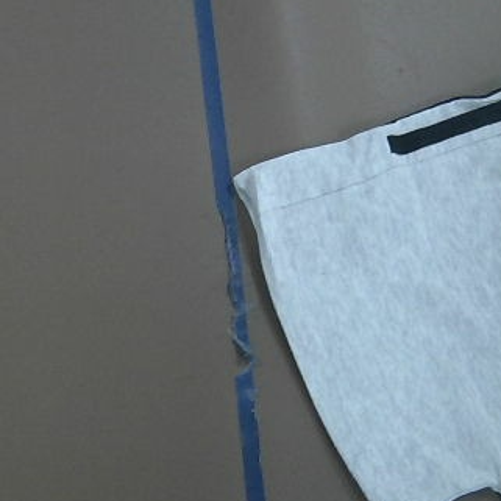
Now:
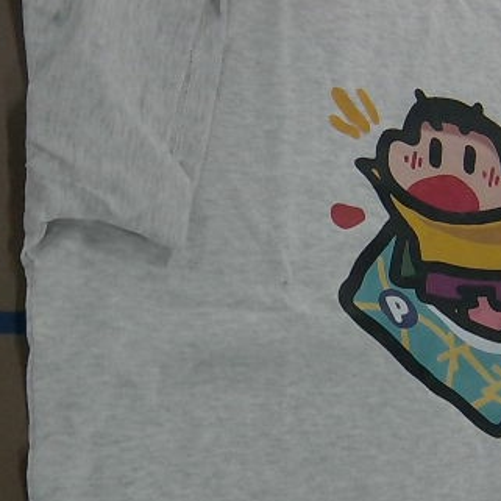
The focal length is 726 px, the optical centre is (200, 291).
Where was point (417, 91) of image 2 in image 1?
out of view
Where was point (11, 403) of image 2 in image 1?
out of view
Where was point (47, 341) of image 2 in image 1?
out of view
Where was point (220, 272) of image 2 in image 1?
out of view
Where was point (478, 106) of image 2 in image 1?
out of view
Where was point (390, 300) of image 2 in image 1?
out of view
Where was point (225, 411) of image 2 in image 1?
out of view
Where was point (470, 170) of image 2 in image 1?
out of view
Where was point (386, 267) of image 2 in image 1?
out of view
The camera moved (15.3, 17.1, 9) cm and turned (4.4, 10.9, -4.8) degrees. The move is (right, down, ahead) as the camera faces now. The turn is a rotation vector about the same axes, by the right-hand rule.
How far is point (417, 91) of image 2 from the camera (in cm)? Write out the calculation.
In image 1: out of view, so can't triangulate
Estimated depth ~ 45.0 cm
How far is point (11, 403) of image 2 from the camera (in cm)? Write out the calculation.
In image 1: out of view, so can't triangulate
Estimated depth ~ 30.4 cm
